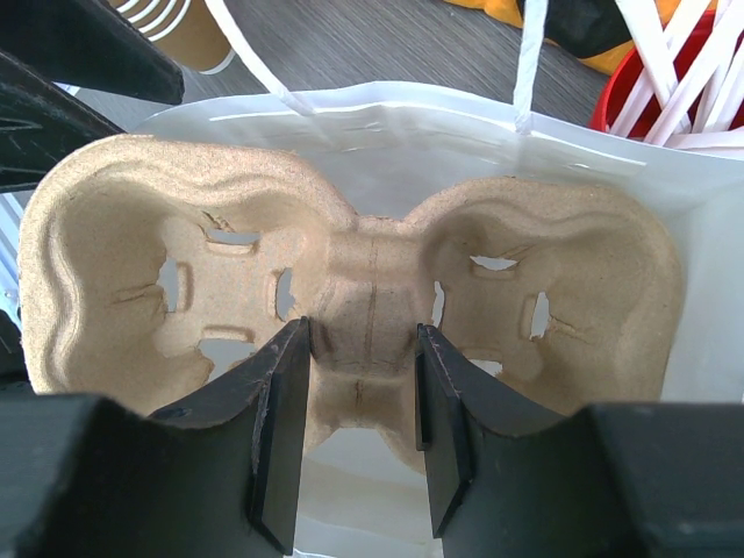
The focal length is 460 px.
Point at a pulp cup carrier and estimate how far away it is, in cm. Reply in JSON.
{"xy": [151, 278], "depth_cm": 16.6}
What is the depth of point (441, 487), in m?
0.09
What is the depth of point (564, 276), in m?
0.17
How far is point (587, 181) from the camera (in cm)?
14.6
